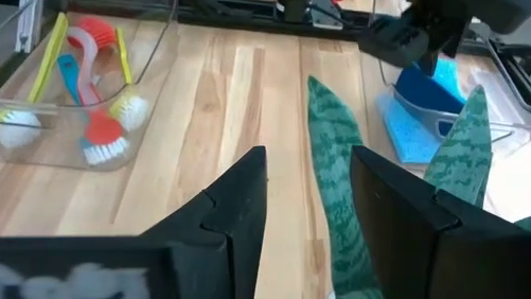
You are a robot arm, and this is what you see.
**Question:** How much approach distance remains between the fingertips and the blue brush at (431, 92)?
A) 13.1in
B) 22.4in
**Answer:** A)

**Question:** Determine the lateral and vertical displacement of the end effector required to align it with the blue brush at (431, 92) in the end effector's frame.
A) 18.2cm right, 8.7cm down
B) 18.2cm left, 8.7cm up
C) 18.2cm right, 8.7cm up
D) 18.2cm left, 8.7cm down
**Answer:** A)

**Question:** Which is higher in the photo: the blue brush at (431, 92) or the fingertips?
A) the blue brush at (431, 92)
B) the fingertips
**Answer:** A)

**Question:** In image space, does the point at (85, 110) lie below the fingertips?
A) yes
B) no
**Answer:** B)

